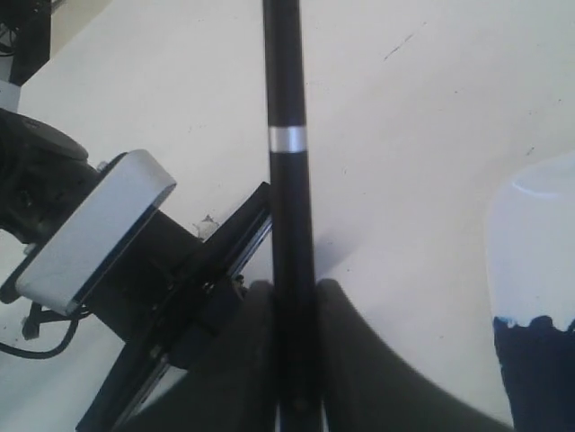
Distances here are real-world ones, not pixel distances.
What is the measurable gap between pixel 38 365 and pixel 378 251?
318 mm

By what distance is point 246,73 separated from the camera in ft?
1.53

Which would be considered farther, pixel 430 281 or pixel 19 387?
pixel 19 387

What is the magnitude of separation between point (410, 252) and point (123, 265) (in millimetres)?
159

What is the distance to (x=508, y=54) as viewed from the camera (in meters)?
0.29

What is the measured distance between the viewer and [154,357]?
0.777ft

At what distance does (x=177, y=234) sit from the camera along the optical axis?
25.0 cm

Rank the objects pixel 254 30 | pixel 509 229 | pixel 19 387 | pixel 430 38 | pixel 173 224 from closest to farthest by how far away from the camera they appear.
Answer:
pixel 509 229, pixel 173 224, pixel 430 38, pixel 19 387, pixel 254 30

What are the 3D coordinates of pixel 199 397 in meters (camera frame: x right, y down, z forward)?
(-0.014, 0.031, 0.069)

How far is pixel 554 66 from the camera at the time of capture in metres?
0.27

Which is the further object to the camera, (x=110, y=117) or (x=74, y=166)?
(x=110, y=117)

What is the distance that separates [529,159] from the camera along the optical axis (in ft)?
0.81

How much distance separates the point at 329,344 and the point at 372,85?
11.50 inches

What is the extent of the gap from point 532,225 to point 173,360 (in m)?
0.20

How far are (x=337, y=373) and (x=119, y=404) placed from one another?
0.665 ft

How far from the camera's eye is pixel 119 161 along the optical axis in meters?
0.19

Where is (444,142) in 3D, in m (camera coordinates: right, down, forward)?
(0.100, -0.035, 0.283)

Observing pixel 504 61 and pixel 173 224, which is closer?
pixel 173 224

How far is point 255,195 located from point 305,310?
0.552ft

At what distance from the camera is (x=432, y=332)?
0.23m

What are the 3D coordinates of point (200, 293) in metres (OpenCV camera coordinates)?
(-0.047, 0.052, 0.241)

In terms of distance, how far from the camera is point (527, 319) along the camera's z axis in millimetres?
200

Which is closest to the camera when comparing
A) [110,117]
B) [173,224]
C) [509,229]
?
[509,229]
